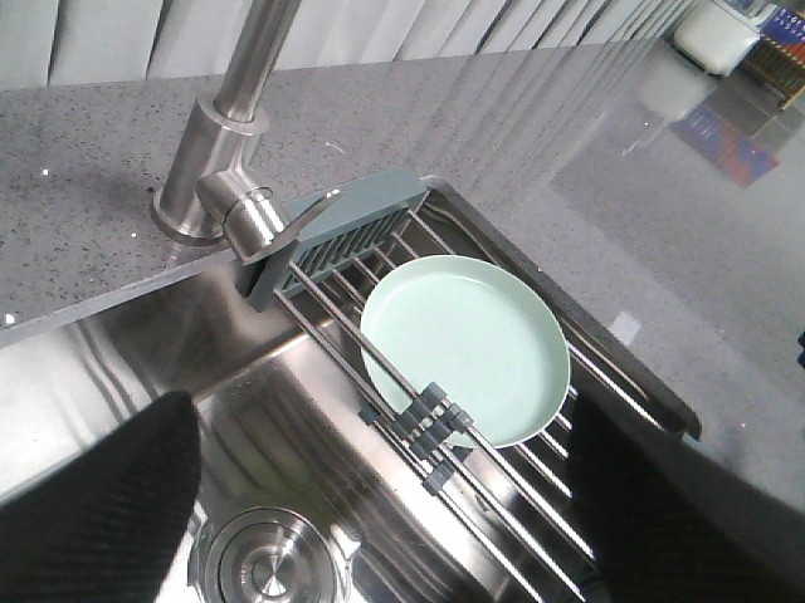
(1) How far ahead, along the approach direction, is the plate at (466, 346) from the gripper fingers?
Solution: 38.9 cm.
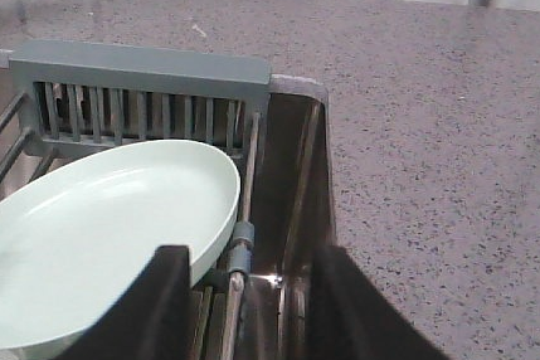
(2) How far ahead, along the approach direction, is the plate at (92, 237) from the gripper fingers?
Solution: 24.0 cm.
